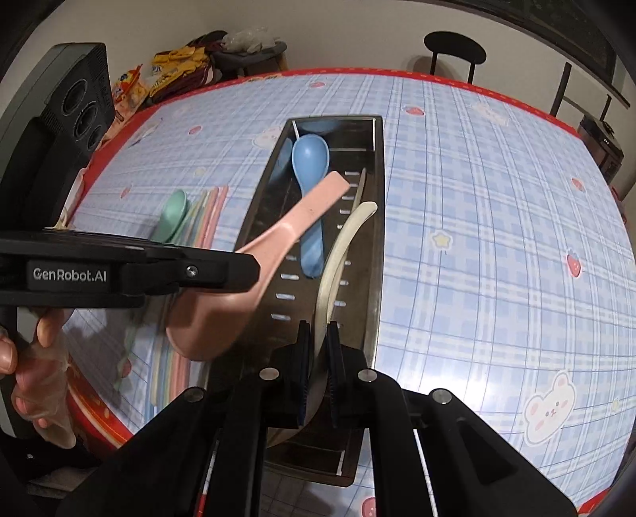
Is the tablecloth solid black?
No, it isn't.
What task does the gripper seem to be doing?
It seems to be placing utensils in a tray or picking them out of it.
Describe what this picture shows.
A gripper reaches over a metal tray holding colourful utensils on a round table with a blue checked cloth, with a black chair and some bags in the background.
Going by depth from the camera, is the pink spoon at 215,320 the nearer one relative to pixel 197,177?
Yep.
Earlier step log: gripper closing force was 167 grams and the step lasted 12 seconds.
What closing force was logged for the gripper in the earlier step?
The logged closing force was 167 grams.
